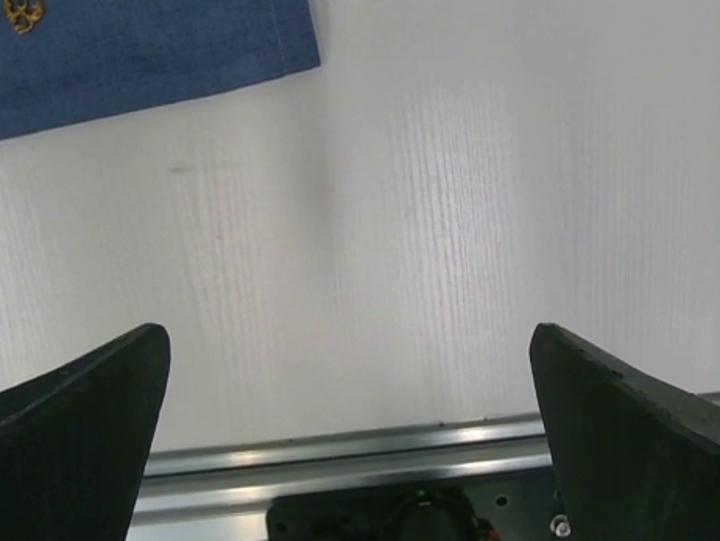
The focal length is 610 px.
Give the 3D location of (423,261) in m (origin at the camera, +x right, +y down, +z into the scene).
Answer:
(0.038, -0.006, 0.368)

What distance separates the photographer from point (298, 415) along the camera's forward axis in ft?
1.269

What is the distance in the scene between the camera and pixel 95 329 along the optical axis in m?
0.366

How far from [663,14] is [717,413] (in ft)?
1.070

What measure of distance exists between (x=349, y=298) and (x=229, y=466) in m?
0.136

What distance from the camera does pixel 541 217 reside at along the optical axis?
0.366 m

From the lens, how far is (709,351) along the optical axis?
0.394m

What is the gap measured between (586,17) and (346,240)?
18.8 cm

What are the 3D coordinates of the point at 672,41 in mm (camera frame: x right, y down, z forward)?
(182, -133, 347)

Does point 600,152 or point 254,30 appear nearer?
point 254,30

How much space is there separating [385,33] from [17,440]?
11.90 inches

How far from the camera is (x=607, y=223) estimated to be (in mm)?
370

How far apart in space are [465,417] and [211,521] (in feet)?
0.578

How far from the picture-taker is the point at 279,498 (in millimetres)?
392

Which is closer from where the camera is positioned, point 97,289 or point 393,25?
point 393,25

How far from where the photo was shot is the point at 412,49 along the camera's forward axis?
33.9cm

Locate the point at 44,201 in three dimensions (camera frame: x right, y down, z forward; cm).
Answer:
(-18.1, -3.9, 34.7)

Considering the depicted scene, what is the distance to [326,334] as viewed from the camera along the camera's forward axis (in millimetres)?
375

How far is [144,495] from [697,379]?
36.5 centimetres

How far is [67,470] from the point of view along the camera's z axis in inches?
3.88

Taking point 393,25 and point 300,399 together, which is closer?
point 393,25
